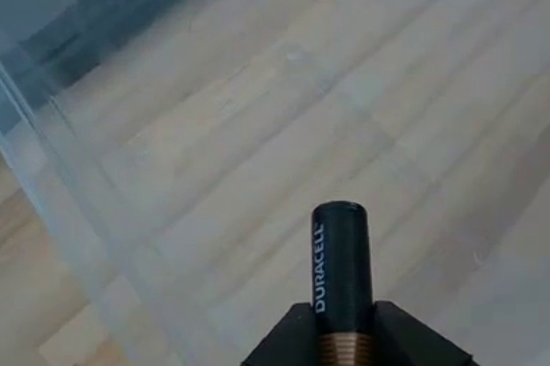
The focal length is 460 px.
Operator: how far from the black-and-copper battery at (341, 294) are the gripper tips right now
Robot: about 1.2 centimeters
